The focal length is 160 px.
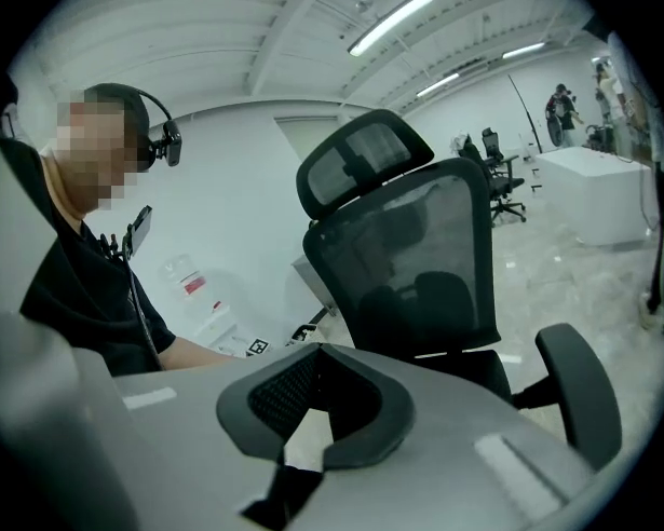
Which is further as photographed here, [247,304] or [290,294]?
[290,294]

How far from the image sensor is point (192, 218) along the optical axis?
1140mm

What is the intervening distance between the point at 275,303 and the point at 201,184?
138.8 centimetres

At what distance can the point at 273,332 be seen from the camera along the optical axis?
4.989 feet

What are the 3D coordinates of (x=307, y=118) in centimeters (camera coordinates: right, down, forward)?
(-40.2, -255.1, 222.6)

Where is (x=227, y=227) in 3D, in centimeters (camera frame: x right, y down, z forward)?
(-97.0, -35.6, 133.2)

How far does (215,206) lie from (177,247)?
50.5 centimetres

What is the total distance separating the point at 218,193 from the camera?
4.211ft

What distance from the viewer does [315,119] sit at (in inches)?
92.92

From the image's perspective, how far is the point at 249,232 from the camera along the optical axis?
145.8 centimetres

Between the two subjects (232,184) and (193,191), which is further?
(232,184)

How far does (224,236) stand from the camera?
1.309 m

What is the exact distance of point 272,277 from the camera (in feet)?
5.137

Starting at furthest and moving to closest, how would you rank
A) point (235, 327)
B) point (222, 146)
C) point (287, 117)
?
point (287, 117)
point (222, 146)
point (235, 327)

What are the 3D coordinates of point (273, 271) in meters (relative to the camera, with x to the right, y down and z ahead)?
(-0.584, 0.060, 1.578)

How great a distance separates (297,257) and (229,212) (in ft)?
2.729

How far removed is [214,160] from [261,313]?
163.3 centimetres

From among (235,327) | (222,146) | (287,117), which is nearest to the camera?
(235,327)

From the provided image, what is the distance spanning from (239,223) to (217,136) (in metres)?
1.073

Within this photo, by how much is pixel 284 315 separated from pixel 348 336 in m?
0.673

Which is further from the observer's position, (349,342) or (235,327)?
(349,342)

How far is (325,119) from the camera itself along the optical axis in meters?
2.506

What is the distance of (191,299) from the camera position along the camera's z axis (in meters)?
0.839
